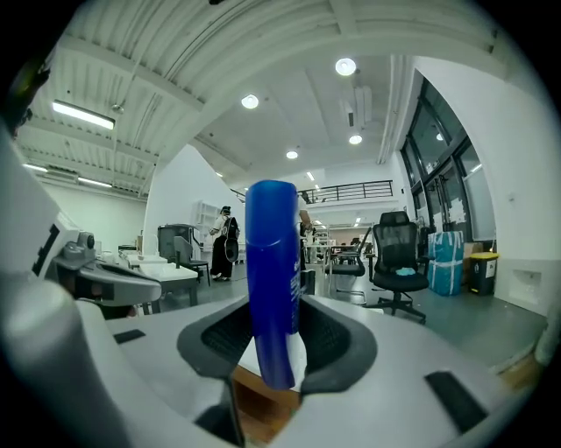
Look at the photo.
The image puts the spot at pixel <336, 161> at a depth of 5.61 m.
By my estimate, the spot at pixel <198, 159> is 3.27 m from the camera.
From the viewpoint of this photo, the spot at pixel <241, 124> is 4.33 m away.
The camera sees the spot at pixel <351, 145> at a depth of 4.96 m.
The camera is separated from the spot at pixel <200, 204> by 3.12 m.
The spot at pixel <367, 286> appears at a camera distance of 1.95 m.
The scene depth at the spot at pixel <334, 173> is 5.92 m.
